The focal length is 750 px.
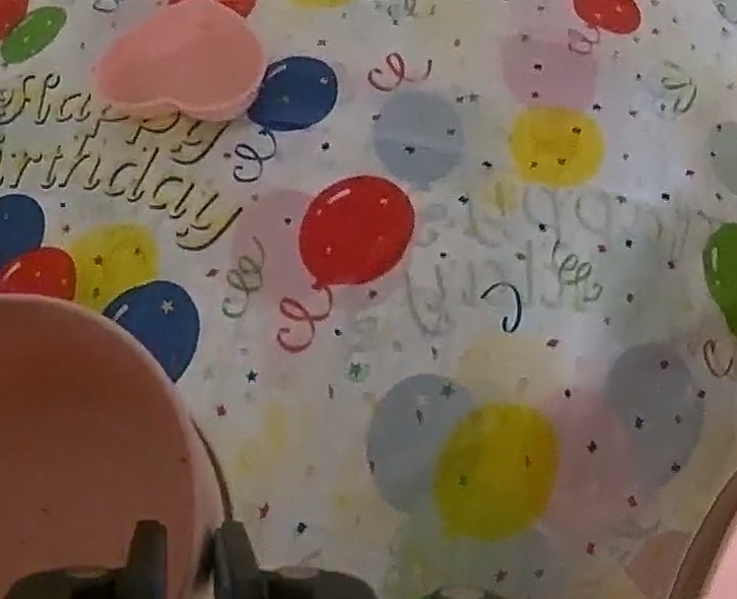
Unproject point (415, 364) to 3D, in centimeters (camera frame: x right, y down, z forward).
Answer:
(1.7, 2.3, 27.4)

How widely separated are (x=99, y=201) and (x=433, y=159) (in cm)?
14.2

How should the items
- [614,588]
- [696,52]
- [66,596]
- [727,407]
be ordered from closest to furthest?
[66,596] < [614,588] < [727,407] < [696,52]

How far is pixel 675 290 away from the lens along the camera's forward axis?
28.7cm

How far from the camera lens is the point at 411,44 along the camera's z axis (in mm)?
340

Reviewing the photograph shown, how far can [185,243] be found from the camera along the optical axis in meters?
0.295

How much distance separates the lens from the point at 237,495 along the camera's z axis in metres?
0.253

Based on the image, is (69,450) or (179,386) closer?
(69,450)

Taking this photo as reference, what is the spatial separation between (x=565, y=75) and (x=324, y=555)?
0.234m

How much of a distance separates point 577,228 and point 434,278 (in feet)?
0.210

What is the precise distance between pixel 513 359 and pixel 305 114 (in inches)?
5.42

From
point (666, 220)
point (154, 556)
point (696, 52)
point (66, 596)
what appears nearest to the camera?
point (66, 596)

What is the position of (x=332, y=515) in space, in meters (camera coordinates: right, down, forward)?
(-0.011, 0.073, 0.251)

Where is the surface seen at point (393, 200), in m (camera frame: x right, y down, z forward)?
(0.011, -0.040, 0.304)

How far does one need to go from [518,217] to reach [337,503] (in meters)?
0.133

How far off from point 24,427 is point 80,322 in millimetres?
35

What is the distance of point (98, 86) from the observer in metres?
0.308

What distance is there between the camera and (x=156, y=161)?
0.314 metres

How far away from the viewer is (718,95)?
331mm

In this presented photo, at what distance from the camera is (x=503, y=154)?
1.029 feet

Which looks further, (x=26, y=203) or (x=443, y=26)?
(x=443, y=26)

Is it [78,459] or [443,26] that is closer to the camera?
[78,459]

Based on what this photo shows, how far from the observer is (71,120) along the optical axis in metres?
0.325
